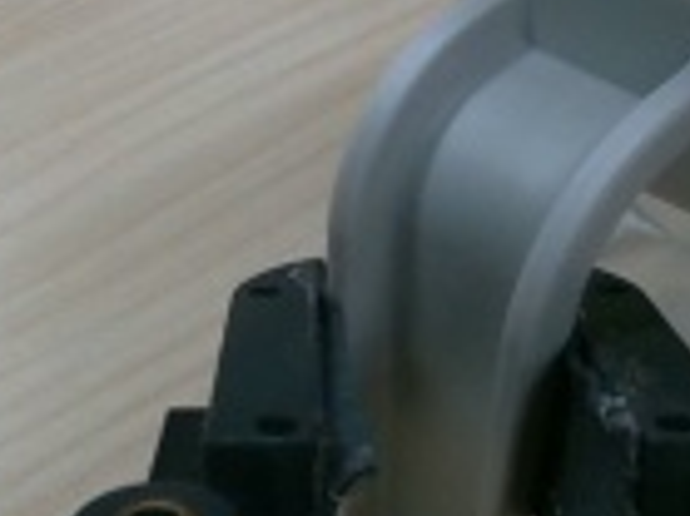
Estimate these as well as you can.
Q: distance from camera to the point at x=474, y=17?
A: Approximately 8.7 centimeters.
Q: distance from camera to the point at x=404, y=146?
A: Approximately 8.7 centimeters.
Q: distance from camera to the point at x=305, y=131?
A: Approximately 23.1 centimeters.
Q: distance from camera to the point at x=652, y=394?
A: Approximately 8.0 centimeters.
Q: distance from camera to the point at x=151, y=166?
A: Approximately 22.5 centimeters.
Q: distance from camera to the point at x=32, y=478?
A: Approximately 16.9 centimeters.
